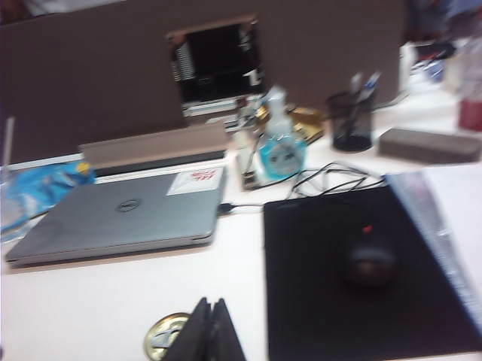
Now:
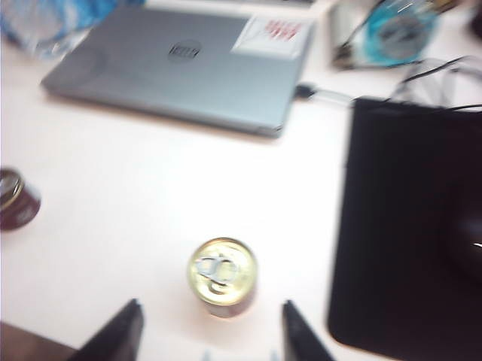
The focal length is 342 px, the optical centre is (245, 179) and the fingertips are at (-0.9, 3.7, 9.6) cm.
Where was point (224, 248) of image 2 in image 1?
[172, 322]
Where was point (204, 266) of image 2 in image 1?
[158, 340]
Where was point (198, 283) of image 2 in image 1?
[154, 353]
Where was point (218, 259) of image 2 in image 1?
[168, 332]
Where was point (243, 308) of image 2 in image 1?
out of view
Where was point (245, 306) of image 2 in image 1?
out of view
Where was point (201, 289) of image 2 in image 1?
[156, 357]
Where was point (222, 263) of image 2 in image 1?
[172, 333]
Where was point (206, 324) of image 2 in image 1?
out of view
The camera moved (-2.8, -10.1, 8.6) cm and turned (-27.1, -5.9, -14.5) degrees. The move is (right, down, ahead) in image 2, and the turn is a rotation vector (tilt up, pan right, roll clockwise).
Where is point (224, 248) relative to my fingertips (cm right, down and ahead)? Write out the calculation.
Same point in image 1: (172, 322)
Lens distortion: small
Without the rotation = (172, 322) rotated by (27.1, 5.9, 14.5) degrees = (201, 137)
Shift in y = 137 - 248 = -111 px
Pixels from centre = 137 - 179 = -42 px
Depth = (focal length * move down - pixels from centre * move ahead) / shift = (342 * (-10.1) - (-42) * 8.6) / (-111) = (-3454.2 - (-361.2)) / (-111) = -3093 / (-111) = 27.9 cm
Right of the camera = (x - centre x) * depth / focal length = (224 - 245) * 27.9 / 342 = -1.7 cm
Down from the camera = (y - centre y) * depth / focal length = (248 - 179) * 27.9 / 342 = 5.6 cm
From the fingertips = (right, down, depth) - fingertips = (-1.7, 5.6, 27.9) - (-0.9, 3.7, 9.6) = (-0.8, 1.9, 18.3) cm
Would the fingertips close on that exact spot? no
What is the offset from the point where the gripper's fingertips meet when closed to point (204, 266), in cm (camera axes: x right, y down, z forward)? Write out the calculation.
Same point in image 1: (158, 340)
Lens distortion: small
Without the rotation = (158, 340) rotated by (27.1, 5.9, 14.5) degrees = (186, 148)
Shift in y = 148 - 266 = -118 px
Pixels from centre = 148 - 179 = -31 px
Depth = (focal length * move down - pixels from centre * move ahead) / shift = (342 * (-10.1) - (-31) * 8.6) / (-118) = (-3454.2 - (-266.6)) / (-118) = -3187.6 / (-118) = 27.0 cm
Right of the camera = (x - centre x) * depth / focal length = (204 - 245) * 27.0 / 342 = -3.2 cm
Down from the camera = (y - centre y) * depth / focal length = (266 - 179) * 27.0 / 342 = 6.9 cm
From the fingertips = (right, down, depth) - fingertips = (-3.2, 6.9, 27.0) - (-0.9, 3.7, 9.6) = (-2.3, 3.2, 17.4) cm
Would the fingertips close on that exact spot? no
